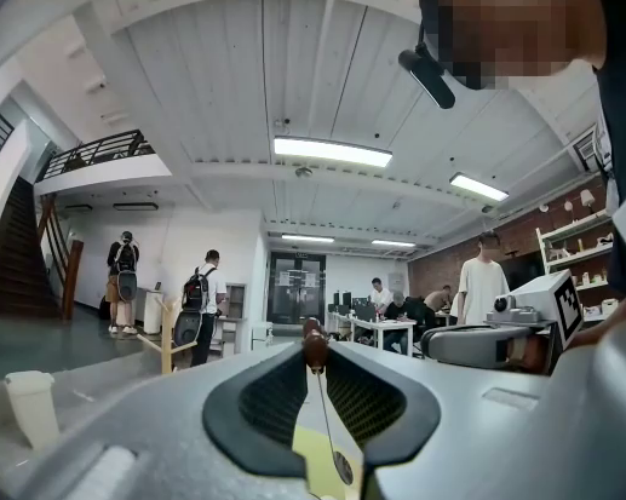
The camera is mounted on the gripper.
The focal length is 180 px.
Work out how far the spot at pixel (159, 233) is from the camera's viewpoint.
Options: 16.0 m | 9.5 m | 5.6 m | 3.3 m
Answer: 3.3 m
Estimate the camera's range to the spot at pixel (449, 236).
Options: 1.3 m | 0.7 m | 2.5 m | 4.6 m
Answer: 4.6 m
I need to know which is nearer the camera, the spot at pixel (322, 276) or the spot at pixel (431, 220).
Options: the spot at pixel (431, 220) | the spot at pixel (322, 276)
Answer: the spot at pixel (431, 220)
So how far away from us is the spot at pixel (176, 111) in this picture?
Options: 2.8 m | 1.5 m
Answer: 1.5 m
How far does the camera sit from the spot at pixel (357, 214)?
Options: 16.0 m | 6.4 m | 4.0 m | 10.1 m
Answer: 4.0 m
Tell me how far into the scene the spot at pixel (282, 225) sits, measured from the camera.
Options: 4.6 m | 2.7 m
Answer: 4.6 m
